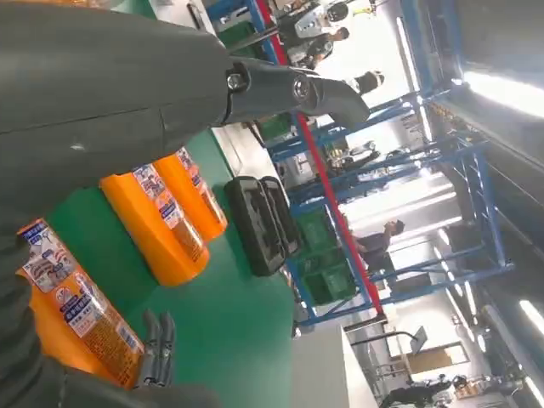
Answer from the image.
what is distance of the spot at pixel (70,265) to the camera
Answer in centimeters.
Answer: 32 centimeters.
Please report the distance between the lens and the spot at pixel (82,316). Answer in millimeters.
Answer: 317 millimeters.
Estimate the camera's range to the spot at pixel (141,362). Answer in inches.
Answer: 14 inches.
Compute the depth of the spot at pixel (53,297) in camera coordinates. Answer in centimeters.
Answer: 30 centimeters.
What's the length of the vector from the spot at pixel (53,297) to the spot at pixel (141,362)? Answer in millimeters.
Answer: 110 millimeters.
